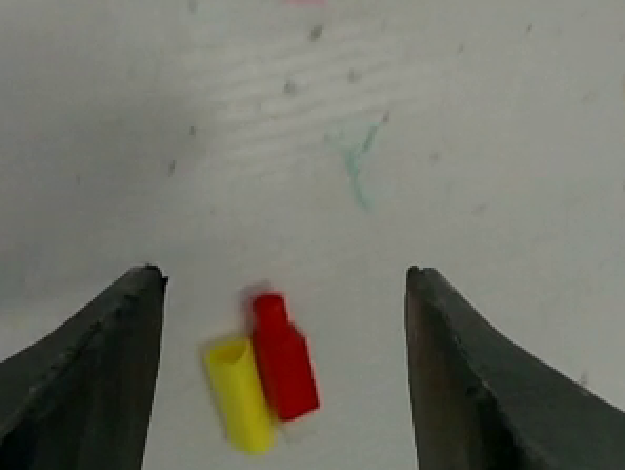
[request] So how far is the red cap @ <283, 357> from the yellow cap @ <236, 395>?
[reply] Going straight from the red cap @ <283, 357> to the yellow cap @ <236, 395> covers 1.6 cm.
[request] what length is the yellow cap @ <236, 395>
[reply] The maximum extent of the yellow cap @ <236, 395> is roughly 3.4 cm.
